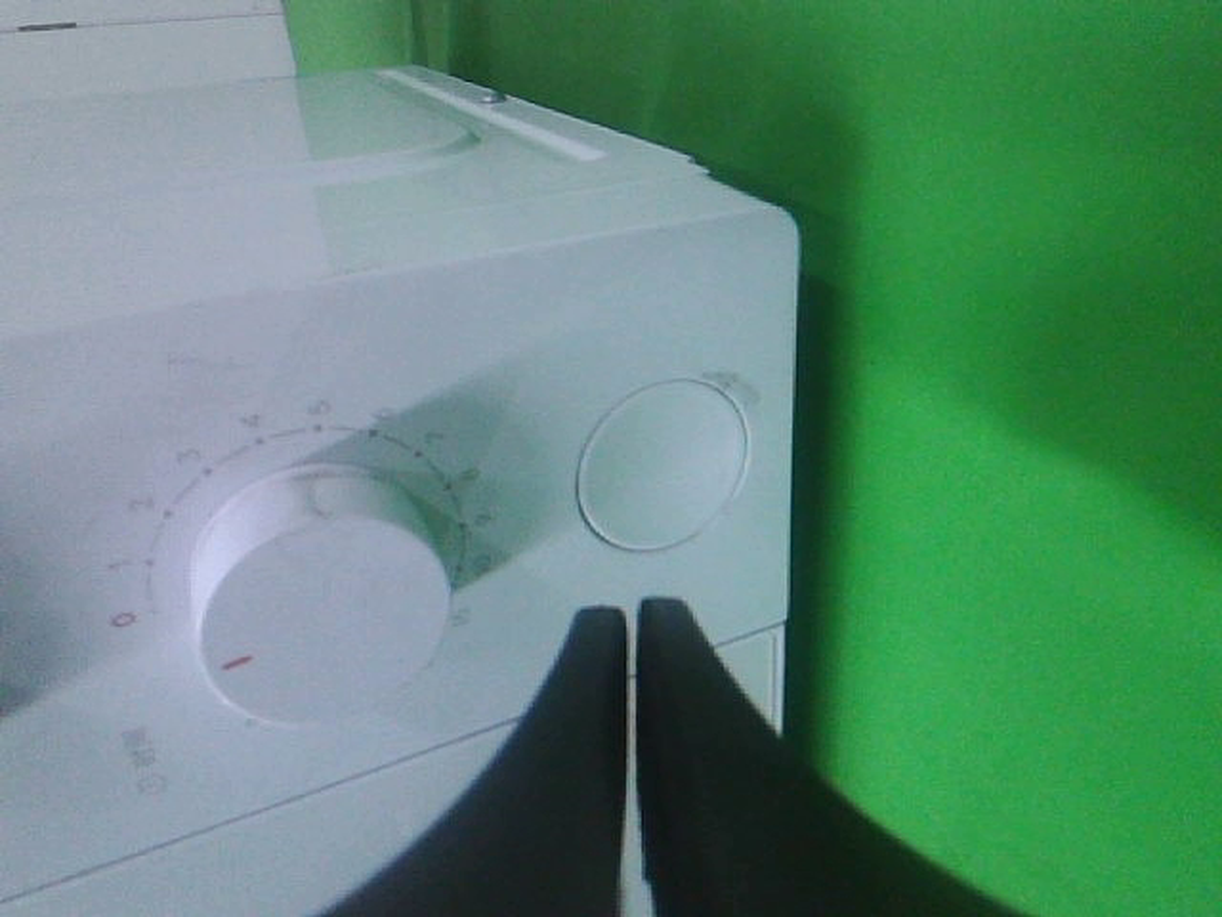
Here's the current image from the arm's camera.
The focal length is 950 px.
Can you estimate how wide the round button seen at x=663, y=459 actually is? Roughly is fine. Answer: 33 millimetres
Estimate the distance from the camera to the round button seen at x=663, y=459. Roughly is fine. Answer: 170 millimetres
